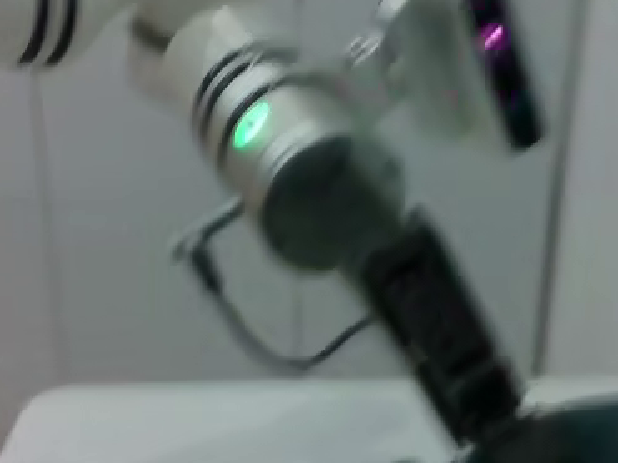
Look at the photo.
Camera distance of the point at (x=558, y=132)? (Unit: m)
That's 1.31 metres.
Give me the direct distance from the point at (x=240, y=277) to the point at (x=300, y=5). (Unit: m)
0.41 metres or so.
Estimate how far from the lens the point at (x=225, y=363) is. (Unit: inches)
It's roughly 61 inches from the lens.
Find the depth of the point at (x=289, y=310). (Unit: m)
Looks like 1.50 metres.
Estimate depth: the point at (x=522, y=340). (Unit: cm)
Roughly 144 centimetres from the viewpoint.
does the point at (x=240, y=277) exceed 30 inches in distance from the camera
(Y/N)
Y
